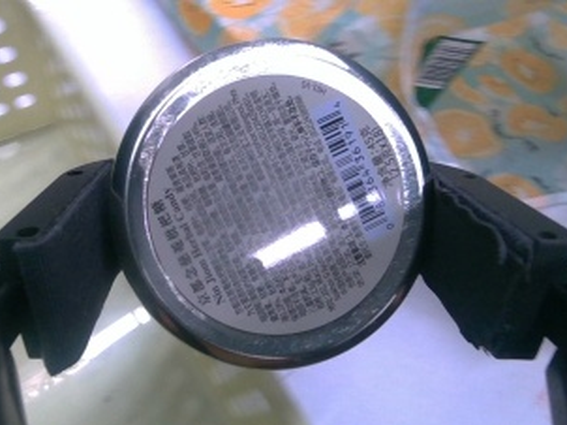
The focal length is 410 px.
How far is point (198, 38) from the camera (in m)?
0.27
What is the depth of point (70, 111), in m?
0.21
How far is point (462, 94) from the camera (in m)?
0.32
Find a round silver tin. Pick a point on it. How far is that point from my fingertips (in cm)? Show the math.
Where the fingertips would meet: pixel (256, 208), depth ≈ 10.8 cm
Round silver tin: pixel (267, 224), depth ≈ 8.1 cm
Forward = object depth - fingertip depth = 8.1 - 10.8 = -2.7 cm
Right of the fingertips ≈ 0.1 cm
Down from the fingertips ≈ 0.4 cm
Total distance = √(forward² + right² + down²) = √((-2.7)² + 0.1² + 0.4²) = 2.7 cm
